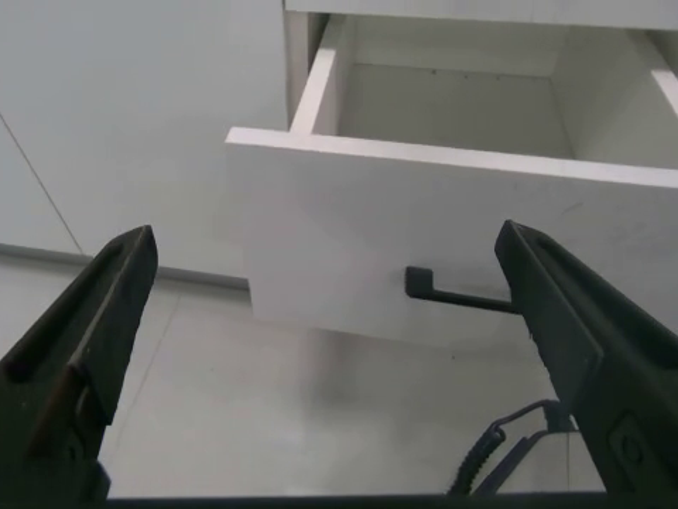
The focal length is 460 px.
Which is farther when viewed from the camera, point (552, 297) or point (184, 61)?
point (184, 61)

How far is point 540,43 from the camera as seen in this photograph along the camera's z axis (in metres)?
0.59

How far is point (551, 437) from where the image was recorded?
26.83 inches

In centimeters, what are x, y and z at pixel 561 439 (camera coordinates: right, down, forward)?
(31.9, 26.7, 68.4)

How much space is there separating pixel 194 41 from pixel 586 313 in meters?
0.43

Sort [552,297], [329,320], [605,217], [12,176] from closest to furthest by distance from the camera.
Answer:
[552,297] < [605,217] < [329,320] < [12,176]

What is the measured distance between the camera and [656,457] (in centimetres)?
7.7

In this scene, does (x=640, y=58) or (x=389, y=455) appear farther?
(x=389, y=455)

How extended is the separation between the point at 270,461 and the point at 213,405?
12.1cm

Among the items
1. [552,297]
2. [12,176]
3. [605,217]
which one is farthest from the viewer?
[12,176]

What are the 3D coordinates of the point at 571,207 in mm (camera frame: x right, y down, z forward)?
(134, -28, 278)

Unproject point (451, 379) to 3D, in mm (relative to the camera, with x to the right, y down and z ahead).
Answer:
(171, 193, 722)

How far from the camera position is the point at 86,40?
431mm

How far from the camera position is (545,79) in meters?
0.62

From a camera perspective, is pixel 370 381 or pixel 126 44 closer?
pixel 126 44

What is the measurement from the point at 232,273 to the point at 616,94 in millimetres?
514

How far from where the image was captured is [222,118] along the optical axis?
0.48 metres

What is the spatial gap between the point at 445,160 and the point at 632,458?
0.673 ft

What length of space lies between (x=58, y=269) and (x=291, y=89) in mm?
622

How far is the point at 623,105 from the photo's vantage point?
0.43 meters

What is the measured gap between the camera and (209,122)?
491mm

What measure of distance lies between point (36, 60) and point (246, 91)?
230mm

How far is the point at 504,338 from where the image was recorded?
39.7 cm
